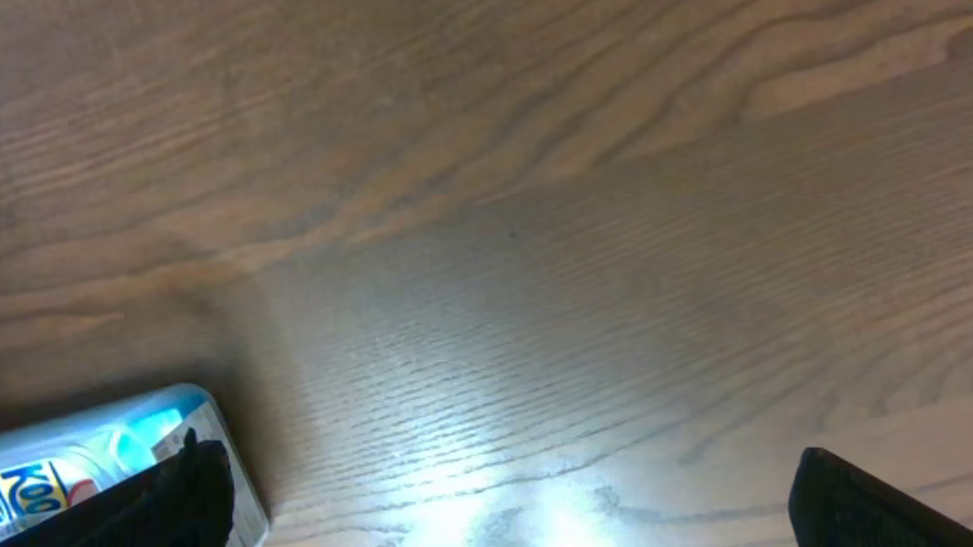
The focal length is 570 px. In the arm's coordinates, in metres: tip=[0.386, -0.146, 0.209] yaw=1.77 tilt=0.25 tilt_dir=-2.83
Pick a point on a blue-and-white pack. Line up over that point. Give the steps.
Blue-and-white pack: at (62, 479)
Where the gripper would land: (524, 275)
Gap right in the picture ≈ -0.257 m
Gap up in the picture ≈ -0.112 m
Picture right, in the arm's axes = (cos(yaw), sin(yaw)) = (cos(1.77), sin(1.77)) = (-0.198, 0.980)
Picture up, in the arm's axes = (-sin(yaw), cos(yaw)) = (-0.980, -0.198)
Move = gap right · picture right + gap up · picture up = -0.257 · (-0.198, 0.980) + (-0.112) · (-0.980, -0.198) = (0.161, -0.230) m
Target = tip + move = (0.386, -0.146) + (0.161, -0.230) = (0.547, -0.376) m
Length of the move = √(0.161² + (-0.230)²) = 0.281 m
Lined up already (within 0.02 m)? 0.281 ≥ 0.02, so no
